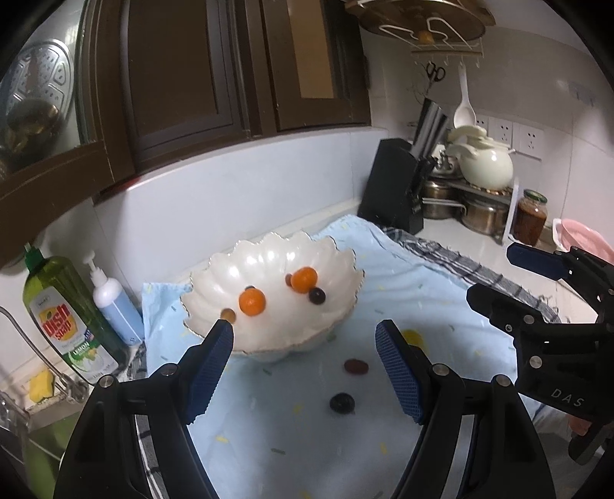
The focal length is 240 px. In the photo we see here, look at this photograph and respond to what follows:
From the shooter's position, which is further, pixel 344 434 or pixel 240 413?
pixel 240 413

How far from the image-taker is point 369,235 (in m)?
0.53

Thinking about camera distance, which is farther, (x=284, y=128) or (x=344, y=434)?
(x=284, y=128)

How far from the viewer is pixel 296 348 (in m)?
0.26

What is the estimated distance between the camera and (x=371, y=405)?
23.2 centimetres

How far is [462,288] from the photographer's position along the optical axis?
1.176 ft

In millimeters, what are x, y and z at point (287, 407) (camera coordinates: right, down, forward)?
(-20, 175, 244)

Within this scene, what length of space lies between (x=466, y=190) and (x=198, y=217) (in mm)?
660

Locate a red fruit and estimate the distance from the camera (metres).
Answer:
[355,366], 0.271 metres

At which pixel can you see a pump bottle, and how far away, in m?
(115,303), 0.279 m

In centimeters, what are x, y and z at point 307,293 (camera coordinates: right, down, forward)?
(0.6, 5.5, 40.3)

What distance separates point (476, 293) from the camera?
0.374ft

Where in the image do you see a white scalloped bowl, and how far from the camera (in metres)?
(334, 253), 0.416 metres

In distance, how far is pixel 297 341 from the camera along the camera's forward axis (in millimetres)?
308

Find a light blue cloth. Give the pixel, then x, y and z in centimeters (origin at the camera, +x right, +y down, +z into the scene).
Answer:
(268, 422), at (-4.1, 18.8, 22.7)

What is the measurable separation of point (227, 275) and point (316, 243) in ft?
0.59

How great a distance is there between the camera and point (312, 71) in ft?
1.57

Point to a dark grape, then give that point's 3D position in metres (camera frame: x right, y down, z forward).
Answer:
(316, 295), at (0.020, 0.055, 0.372)

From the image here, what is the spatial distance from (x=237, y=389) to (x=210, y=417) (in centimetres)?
5.4

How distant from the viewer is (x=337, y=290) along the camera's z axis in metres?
0.38

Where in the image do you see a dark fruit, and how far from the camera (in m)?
(341,402), 0.224 m

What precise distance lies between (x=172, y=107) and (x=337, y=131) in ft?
1.38

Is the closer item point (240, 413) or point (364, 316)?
point (240, 413)
